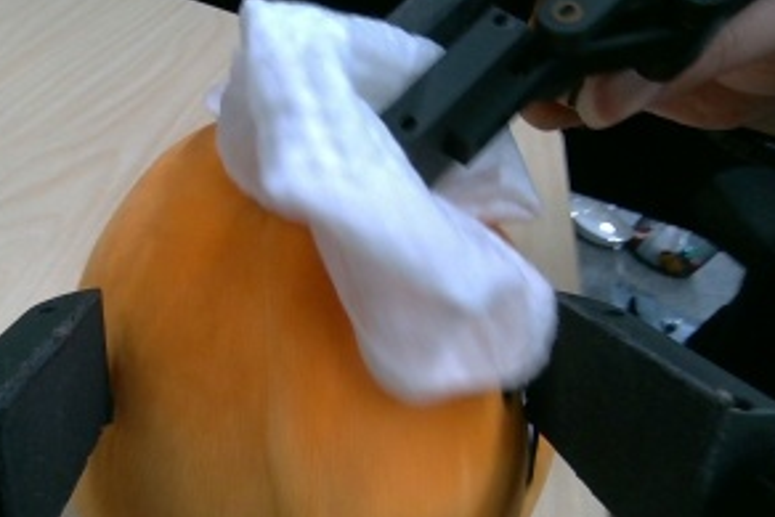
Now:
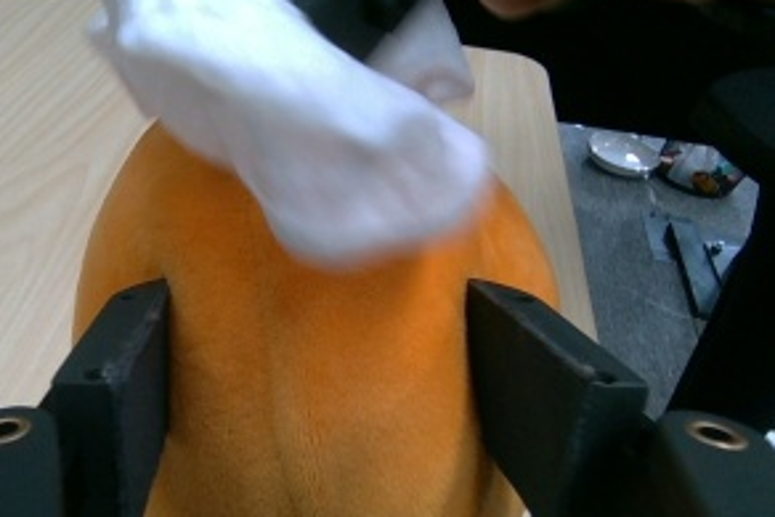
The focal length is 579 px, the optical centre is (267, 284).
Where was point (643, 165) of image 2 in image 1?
[616, 237]
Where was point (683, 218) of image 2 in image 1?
[646, 293]
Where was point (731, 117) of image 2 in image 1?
[731, 209]
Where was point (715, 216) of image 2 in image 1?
[675, 295]
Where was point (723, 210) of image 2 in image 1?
[683, 291]
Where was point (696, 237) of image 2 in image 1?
[656, 312]
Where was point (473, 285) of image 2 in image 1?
hidden
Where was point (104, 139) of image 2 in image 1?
[137, 128]
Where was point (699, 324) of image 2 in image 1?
hidden
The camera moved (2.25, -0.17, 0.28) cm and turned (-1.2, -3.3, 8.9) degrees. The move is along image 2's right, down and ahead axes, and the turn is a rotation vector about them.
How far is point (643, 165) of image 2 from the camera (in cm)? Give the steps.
Match in image 1: (616, 237)
Lens distortion: small
With the camera's turn undone = (616, 237) rotated by (1.2, 3.3, -8.9) degrees = (651, 165)
Parallax in x = 651 - 643 = 8 px, too small to triangulate
Estimated depth ≈ 149.8 cm
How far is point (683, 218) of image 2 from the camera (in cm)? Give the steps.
Match in image 1: (646, 293)
Lens distortion: small
With the camera's turn undone = (646, 293) rotated by (1.2, 3.3, -8.9) degrees = (692, 217)
Parallax in x = 692 - 683 = 9 px, too small to triangulate
Estimated depth ≈ 138.6 cm
